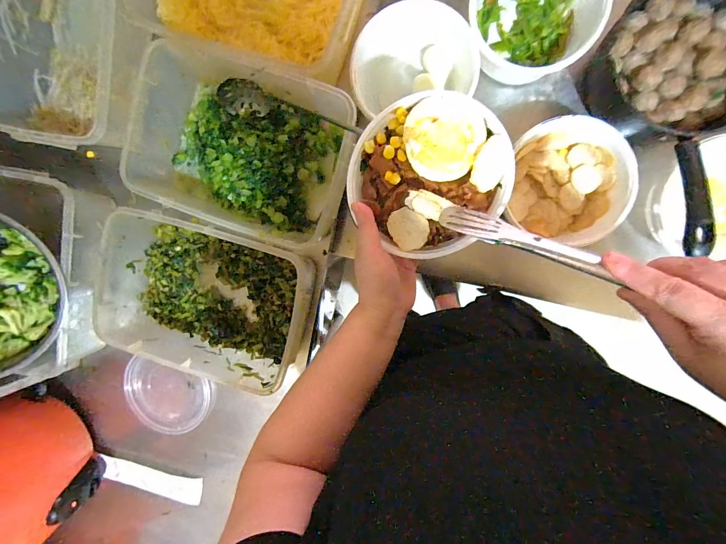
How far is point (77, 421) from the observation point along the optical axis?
2.053 ft

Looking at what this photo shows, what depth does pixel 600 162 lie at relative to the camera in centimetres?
46.5

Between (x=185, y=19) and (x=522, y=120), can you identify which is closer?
(x=185, y=19)

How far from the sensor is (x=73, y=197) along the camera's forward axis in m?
0.485

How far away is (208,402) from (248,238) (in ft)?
1.087

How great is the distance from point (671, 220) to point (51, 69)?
0.983 meters

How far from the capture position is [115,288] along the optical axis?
0.517m

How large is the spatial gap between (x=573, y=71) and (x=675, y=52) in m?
0.115

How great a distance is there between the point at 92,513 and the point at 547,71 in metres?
1.087

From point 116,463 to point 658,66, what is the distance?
1.119 metres

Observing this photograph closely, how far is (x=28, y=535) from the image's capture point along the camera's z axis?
0.511 meters

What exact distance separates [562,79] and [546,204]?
0.614 ft

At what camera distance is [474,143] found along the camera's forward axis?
0.315 m

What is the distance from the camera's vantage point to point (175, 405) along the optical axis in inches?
23.52

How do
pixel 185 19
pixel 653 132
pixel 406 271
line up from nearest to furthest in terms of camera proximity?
pixel 406 271, pixel 653 132, pixel 185 19

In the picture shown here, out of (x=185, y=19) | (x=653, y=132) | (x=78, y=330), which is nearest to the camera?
(x=653, y=132)

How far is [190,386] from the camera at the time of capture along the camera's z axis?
0.585m

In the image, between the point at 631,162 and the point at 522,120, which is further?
the point at 522,120

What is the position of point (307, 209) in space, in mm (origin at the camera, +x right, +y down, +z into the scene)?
(-89, -101, 518)

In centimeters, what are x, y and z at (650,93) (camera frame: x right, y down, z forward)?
(39.1, -24.2, 44.1)

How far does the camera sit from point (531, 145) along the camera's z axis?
0.476 m

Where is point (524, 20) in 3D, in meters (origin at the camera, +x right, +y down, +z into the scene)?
(0.237, -0.371, 0.478)

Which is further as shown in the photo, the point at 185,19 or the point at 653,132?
the point at 185,19
